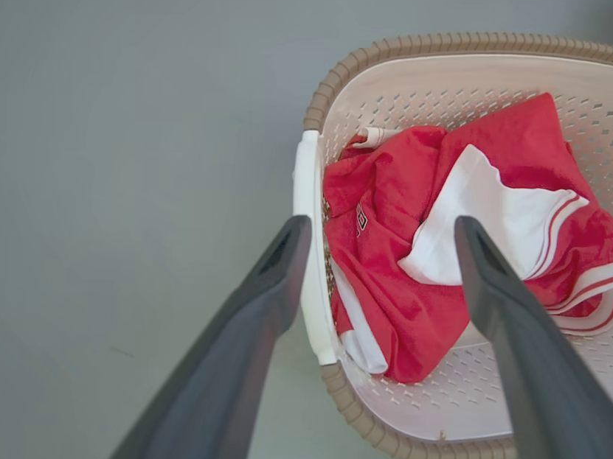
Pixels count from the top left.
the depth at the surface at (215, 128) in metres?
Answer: 0.349 metres
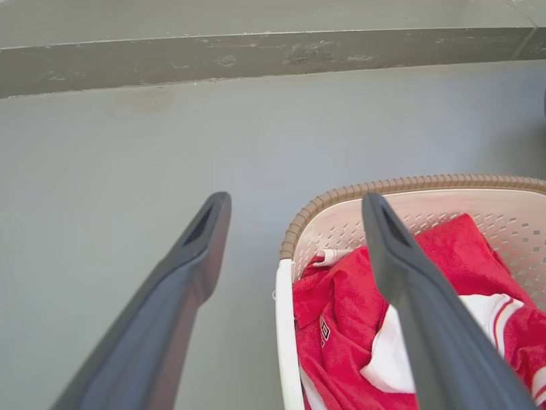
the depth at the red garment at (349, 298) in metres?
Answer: 0.306 metres
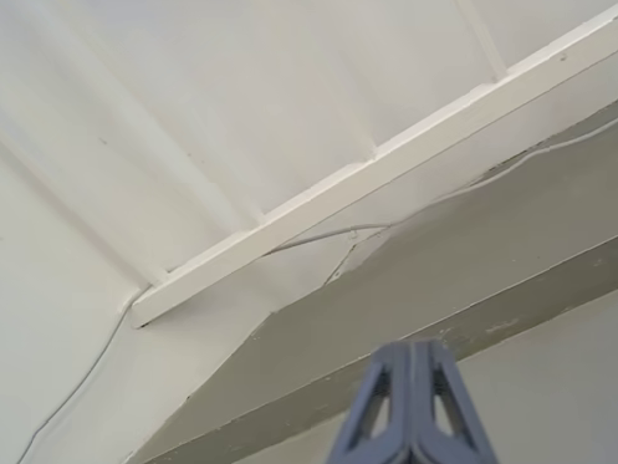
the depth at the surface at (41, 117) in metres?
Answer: 0.958 metres
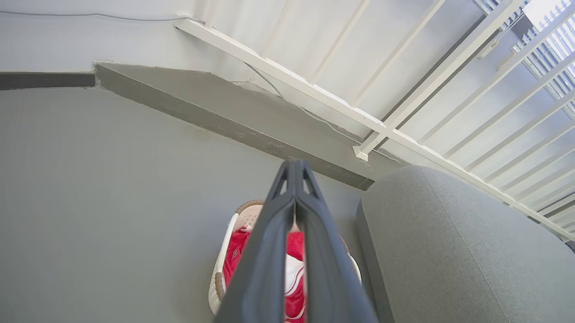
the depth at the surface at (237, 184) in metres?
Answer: 0.677 metres
